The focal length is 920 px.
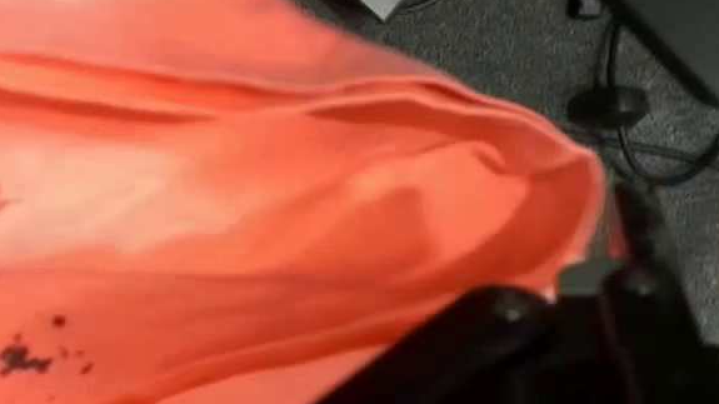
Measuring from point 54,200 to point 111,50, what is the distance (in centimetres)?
4.4

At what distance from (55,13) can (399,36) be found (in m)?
0.849

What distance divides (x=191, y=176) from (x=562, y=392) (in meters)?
0.154

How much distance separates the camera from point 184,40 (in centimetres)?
24.4

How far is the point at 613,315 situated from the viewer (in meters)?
0.118

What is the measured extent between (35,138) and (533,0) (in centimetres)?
90.0

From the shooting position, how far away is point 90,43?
0.242 m

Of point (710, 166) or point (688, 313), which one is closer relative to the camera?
point (688, 313)

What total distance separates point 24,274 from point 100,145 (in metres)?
0.041

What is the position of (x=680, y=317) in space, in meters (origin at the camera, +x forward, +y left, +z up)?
(0.114, -0.041, -0.015)

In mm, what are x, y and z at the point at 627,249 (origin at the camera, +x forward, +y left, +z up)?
(139, -42, -8)

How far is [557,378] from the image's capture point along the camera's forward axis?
11.9cm

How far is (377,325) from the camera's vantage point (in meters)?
0.205

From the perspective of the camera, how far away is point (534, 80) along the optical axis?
1095 millimetres

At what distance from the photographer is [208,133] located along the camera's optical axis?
249 millimetres

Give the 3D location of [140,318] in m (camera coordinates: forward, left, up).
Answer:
(0.271, 0.059, -0.031)

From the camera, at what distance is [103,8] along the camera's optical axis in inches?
9.76

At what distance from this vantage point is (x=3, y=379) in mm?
274
